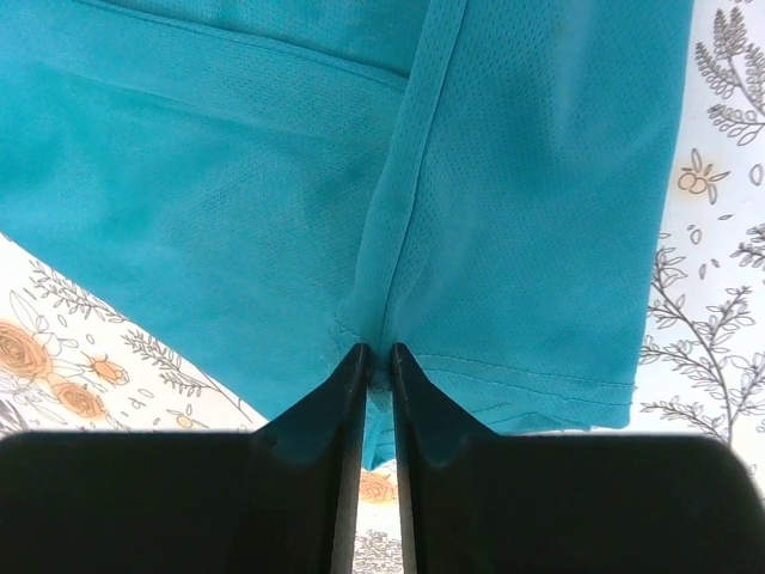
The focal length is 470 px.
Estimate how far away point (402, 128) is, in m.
0.14
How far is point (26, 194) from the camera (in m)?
0.18
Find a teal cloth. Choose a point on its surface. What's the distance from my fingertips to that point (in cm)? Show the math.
Where the fingertips would meet: pixel (378, 352), depth ≈ 14.9 cm
Teal cloth: pixel (285, 185), depth ≈ 16.8 cm
Ahead = object depth - fingertip depth = 16.8 - 14.9 = 1.9 cm
Right of the fingertips ≈ -3.4 cm
Down from the fingertips ≈ -5.7 cm
Straight-line distance = √(ahead² + right² + down²) = √(1.9² + (-3.4)² + (-5.7)²) = 6.9 cm
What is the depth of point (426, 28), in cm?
12.8
